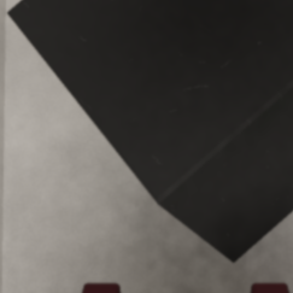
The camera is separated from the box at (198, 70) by 4 inches.
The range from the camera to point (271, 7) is 4 inches.
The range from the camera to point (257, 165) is 5 inches.
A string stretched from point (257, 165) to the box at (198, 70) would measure 1 inch.
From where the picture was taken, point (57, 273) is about 7 inches away.
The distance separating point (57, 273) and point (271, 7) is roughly 5 inches.
